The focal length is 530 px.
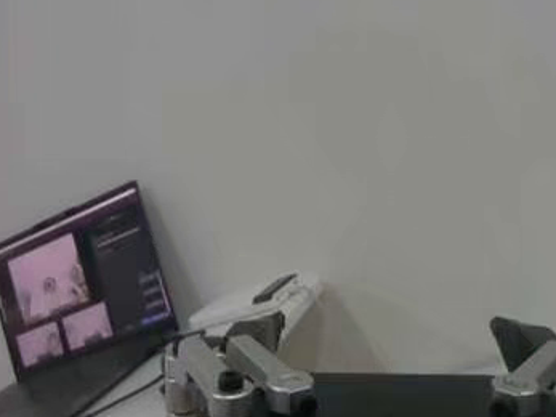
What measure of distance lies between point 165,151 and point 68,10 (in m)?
0.272

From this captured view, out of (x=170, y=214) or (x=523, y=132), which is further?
(x=170, y=214)

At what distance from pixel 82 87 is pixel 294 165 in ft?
1.248

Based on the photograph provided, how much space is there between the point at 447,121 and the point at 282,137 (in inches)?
9.61

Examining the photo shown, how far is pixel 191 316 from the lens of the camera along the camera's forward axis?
0.919 metres

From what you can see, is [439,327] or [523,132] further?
[439,327]

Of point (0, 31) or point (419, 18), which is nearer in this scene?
point (419, 18)

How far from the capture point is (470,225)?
70.6cm

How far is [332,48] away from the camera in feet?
2.409

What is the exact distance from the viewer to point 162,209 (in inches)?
35.41

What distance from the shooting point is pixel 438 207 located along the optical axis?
719 millimetres

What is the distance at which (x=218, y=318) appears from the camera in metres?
0.791

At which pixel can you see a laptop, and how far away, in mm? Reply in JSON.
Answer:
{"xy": [71, 299], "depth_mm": 962}

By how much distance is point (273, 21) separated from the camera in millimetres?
761

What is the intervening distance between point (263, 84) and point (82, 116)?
32.6 cm

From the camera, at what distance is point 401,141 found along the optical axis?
72.2 cm

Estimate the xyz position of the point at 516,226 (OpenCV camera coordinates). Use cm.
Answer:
(32.6, 2.6, 68.1)

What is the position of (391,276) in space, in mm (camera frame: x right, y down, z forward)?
(169, 101, 767)
